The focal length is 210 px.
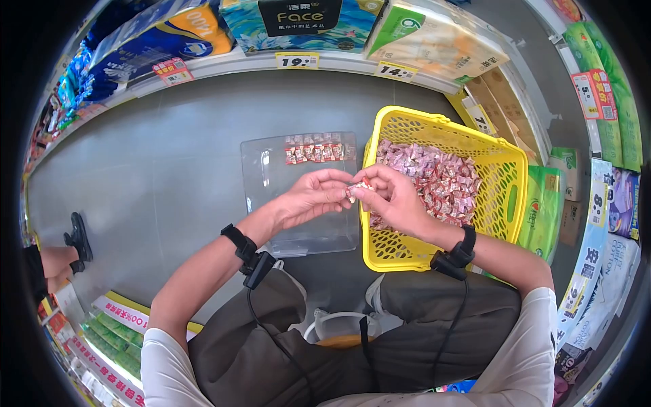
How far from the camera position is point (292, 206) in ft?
1.086

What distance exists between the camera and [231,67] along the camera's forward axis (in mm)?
376

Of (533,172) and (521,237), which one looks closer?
(533,172)

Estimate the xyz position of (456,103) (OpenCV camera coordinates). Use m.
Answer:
(0.376, -0.344, 0.515)

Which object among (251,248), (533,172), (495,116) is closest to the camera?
(251,248)

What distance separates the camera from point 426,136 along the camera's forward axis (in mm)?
533

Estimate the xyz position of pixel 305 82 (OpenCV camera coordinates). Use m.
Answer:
(-0.088, -0.360, 0.497)

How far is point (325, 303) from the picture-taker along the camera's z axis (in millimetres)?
661

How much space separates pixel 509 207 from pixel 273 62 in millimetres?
733

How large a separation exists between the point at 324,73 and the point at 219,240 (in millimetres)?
500

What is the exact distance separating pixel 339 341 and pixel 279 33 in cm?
75.6

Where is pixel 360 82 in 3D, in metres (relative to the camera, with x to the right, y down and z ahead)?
(0.070, -0.378, 0.522)

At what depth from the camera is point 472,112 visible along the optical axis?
1.500 ft

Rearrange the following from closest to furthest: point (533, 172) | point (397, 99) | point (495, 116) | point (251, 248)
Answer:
1. point (251, 248)
2. point (533, 172)
3. point (495, 116)
4. point (397, 99)

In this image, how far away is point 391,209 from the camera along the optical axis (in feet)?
0.956

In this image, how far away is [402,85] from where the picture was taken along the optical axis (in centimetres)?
54.0

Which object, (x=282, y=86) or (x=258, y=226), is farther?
(x=282, y=86)

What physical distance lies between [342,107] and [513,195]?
569 mm

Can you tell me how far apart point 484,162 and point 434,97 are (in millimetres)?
261

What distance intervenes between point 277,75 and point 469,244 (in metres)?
0.593

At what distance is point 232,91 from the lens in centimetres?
46.3

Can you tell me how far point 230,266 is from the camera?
10.73 inches
